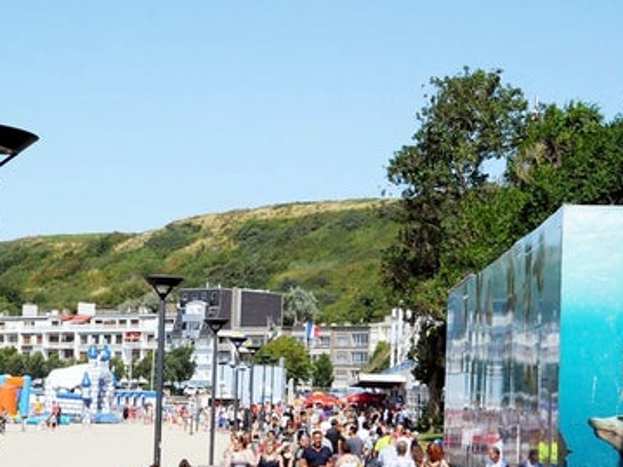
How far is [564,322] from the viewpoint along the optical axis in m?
18.1

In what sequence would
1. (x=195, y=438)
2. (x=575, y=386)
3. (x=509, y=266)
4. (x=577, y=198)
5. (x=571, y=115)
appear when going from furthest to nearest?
(x=195, y=438) > (x=571, y=115) > (x=577, y=198) > (x=509, y=266) > (x=575, y=386)

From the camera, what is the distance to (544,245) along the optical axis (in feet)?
64.3

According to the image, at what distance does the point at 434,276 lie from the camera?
56.6m

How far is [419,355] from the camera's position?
59211mm

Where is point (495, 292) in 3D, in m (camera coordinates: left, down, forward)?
(-3.13, 1.01, 24.72)

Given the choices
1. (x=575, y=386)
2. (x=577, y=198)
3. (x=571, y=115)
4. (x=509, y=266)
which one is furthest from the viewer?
(x=571, y=115)

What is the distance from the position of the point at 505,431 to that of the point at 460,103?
35717mm

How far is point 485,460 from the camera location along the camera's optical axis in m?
25.2

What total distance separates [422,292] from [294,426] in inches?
307

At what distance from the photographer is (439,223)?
57257 millimetres

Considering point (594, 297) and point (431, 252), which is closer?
point (594, 297)

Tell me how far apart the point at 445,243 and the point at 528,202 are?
1244 centimetres

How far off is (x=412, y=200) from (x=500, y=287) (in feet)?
112

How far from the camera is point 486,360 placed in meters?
25.6

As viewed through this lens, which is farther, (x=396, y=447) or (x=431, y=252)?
(x=431, y=252)

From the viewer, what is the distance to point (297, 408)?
236ft

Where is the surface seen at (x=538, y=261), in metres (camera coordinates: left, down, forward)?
(-3.15, 0.39, 20.12)

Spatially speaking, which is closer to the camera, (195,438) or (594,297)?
(594,297)

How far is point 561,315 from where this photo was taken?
18194mm

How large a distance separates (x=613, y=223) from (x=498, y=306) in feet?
20.3

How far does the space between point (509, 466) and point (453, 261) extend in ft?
102

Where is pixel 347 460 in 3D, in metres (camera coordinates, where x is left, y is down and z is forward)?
(-0.64, 4.00, 25.33)
